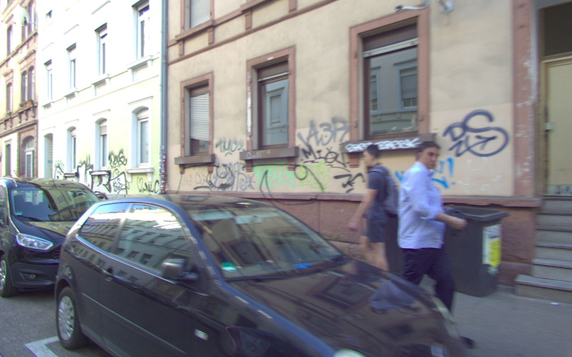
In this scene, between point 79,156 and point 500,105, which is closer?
point 500,105

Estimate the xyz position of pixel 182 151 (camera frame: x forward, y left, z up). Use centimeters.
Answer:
(922, 273, 69)

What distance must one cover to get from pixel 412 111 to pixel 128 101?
875cm

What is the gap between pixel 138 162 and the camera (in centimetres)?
1106

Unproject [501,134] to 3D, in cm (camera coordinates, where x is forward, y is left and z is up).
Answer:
(481, -284, 56)

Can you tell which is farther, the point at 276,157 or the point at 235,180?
the point at 235,180

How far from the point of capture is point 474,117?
16.5 feet

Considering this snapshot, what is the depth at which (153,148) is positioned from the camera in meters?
10.1

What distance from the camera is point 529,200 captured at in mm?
4544

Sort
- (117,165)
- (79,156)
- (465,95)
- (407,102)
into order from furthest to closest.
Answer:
(79,156)
(117,165)
(407,102)
(465,95)

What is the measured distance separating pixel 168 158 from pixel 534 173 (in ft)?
26.6

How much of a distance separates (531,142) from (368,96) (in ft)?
8.25

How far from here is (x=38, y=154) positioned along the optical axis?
16427mm

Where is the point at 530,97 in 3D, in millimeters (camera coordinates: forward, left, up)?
(4634, -3102, 1005)

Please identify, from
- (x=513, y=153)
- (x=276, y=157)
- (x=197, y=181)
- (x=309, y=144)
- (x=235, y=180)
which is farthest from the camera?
(x=197, y=181)

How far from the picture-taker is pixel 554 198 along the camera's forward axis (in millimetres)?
5046

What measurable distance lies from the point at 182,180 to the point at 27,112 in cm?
1367

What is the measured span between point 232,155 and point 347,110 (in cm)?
298

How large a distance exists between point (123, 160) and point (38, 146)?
28.2ft

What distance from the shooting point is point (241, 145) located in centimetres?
787

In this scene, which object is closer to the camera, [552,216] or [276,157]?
[552,216]

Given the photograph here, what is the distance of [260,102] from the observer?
7.85m

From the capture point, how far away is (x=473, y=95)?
16.5 ft
